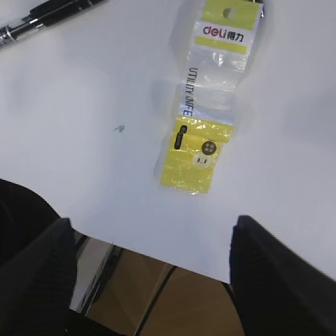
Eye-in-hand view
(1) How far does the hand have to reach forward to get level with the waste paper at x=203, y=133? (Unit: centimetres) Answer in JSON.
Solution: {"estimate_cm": 12.0}
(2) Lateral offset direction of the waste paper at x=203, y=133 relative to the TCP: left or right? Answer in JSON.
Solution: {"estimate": "right"}
